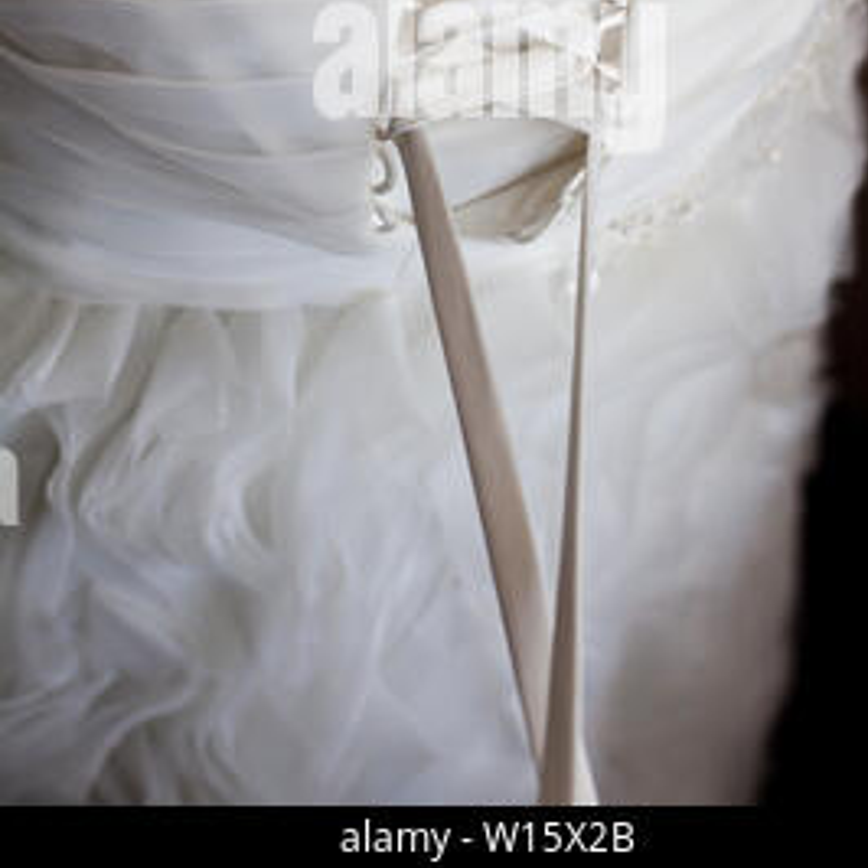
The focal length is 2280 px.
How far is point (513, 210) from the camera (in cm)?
116.1
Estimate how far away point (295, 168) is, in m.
1.050
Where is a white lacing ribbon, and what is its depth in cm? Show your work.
Pixel: (504, 484)
Endpoints: (419, 125), (575, 804)
Size in pixels = sqrt((575 - 419)^2 + (804 - 125)^2) = 697 px
Real size: about 30.0 cm
Depth = focal length * real size / size in pixels = 2280 * 30.0 / 697 = 98.1 cm
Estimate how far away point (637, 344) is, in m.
1.294
